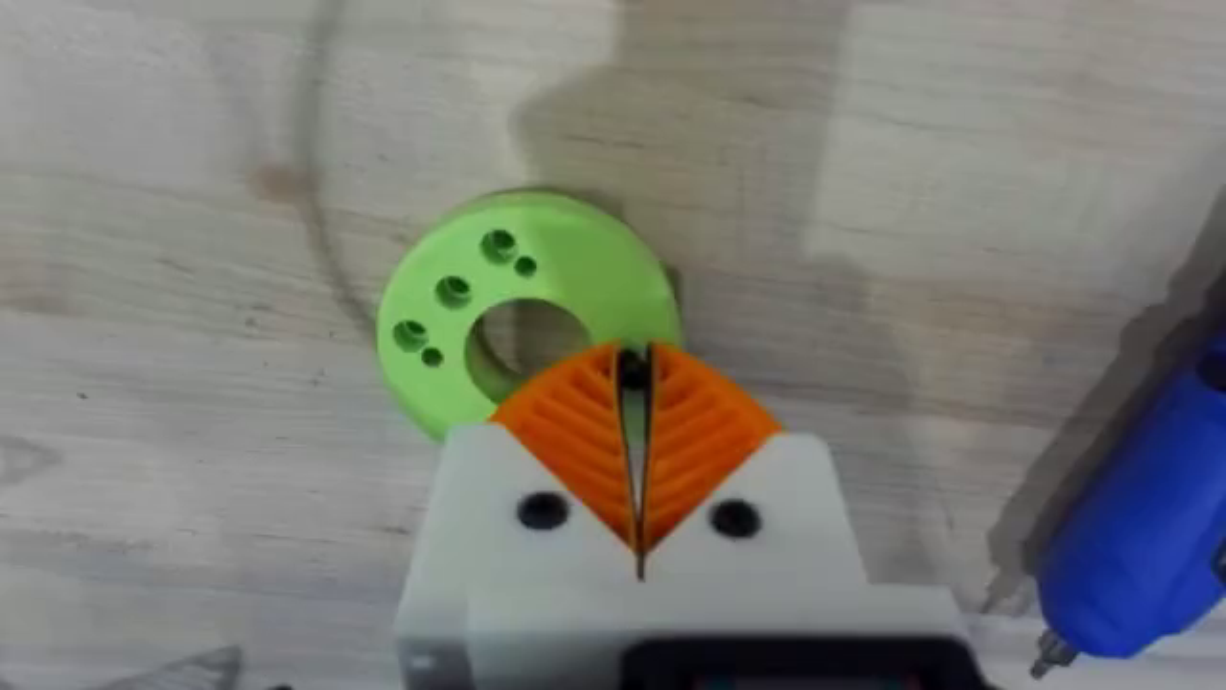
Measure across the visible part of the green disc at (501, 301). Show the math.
Physical span ≈ 7.9 cm
Edge pixels: (377, 350), (645, 246)
Span in pixels = √((645 − 377)² + (350 − 246)²) = 287 px
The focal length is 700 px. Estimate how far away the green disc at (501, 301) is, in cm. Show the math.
Distance from the camera = focal length × physical span / span in pixels = 700 × 7.9 / 287 = 19.3 cm
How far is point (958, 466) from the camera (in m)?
0.247
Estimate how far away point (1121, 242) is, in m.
0.212
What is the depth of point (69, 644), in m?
0.280
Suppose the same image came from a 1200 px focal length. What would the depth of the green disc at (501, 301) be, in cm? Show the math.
Distance from the camera = focal length × physical span / span in pixels = 1200 × 7.9 / 287 = 33.0 cm
